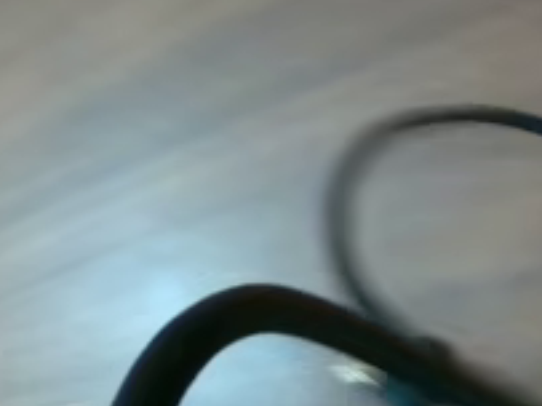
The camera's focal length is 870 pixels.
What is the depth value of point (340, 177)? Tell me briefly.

From the viewpoint of this photo, point (340, 177) is 37.5 centimeters away.

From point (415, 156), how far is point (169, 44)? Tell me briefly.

The actual distance between point (415, 156) and point (169, 44) is close to 14.9 centimeters.

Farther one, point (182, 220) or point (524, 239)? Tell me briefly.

Comparing how far point (182, 220) and point (524, 239) are from the camera, the farther is point (182, 220).

